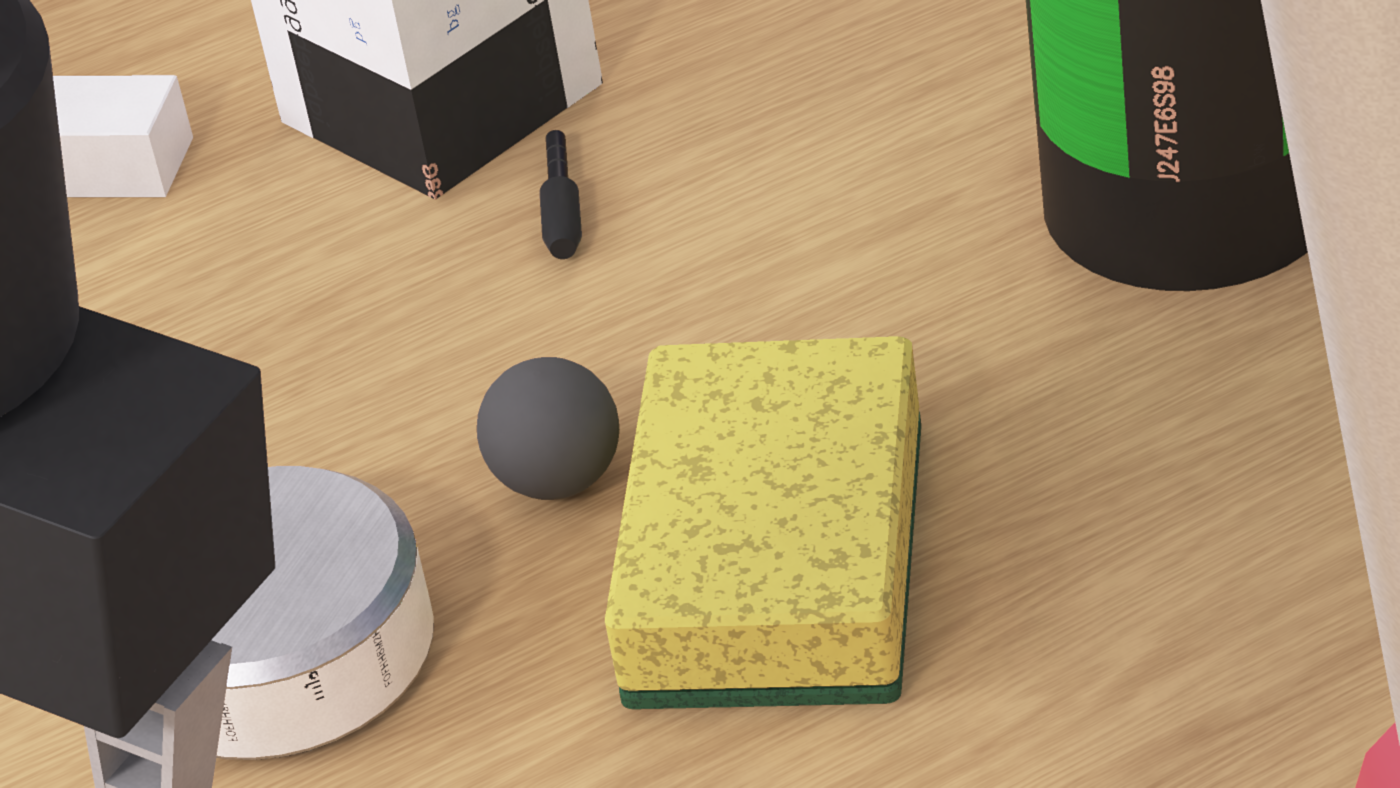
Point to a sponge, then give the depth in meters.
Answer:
(768, 526), 0.938 meters

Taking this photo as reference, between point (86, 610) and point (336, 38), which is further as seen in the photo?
point (336, 38)

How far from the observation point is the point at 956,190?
1093mm

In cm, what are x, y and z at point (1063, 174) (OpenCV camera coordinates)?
(10.5, -6.4, 104.1)

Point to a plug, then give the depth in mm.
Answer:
[559,201], 1094 mm

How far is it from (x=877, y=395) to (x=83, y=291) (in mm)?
277

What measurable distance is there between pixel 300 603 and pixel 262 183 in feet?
0.799

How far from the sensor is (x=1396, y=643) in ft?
2.033

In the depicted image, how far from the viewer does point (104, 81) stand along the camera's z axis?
115.2 cm

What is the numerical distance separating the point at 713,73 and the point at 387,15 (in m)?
0.125

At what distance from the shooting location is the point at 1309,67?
535 mm

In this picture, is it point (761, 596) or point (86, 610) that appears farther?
point (761, 596)

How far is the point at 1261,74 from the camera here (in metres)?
0.997

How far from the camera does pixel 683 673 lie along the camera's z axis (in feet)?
3.040

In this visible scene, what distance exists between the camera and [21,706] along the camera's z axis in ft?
3.181

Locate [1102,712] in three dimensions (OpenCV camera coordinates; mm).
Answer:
(103, 81, 916)

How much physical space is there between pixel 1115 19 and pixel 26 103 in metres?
0.522

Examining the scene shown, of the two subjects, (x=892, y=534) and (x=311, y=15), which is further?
(x=311, y=15)

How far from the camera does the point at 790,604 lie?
3.000ft
